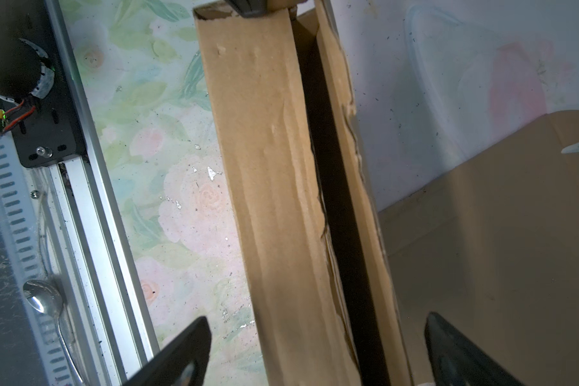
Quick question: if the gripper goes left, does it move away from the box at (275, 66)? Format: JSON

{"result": false}

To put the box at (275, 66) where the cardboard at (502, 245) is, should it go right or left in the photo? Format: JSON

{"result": "right"}

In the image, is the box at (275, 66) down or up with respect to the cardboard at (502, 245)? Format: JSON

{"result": "up"}

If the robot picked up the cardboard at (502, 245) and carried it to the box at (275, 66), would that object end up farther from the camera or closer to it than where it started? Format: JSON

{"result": "closer"}

